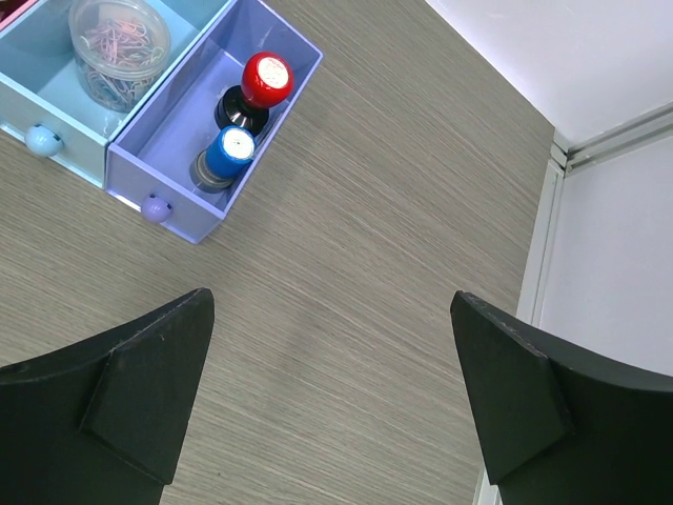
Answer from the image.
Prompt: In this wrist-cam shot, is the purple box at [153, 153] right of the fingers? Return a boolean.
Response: false

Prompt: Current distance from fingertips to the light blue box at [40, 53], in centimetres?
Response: 25.8 cm

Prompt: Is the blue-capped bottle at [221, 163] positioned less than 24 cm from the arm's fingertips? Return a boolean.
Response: true

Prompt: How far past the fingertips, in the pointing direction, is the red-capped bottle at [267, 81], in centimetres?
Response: 19.0 cm

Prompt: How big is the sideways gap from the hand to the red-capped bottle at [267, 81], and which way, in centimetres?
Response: 4.7 cm to the left

